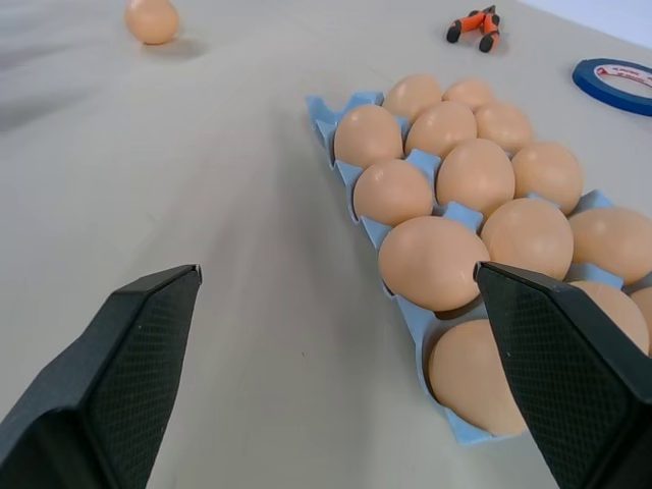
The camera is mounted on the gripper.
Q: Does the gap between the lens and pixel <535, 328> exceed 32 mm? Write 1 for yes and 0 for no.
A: 1
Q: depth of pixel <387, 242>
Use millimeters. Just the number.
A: 174
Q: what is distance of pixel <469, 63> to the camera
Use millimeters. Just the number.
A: 437
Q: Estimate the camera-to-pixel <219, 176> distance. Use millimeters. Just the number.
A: 257
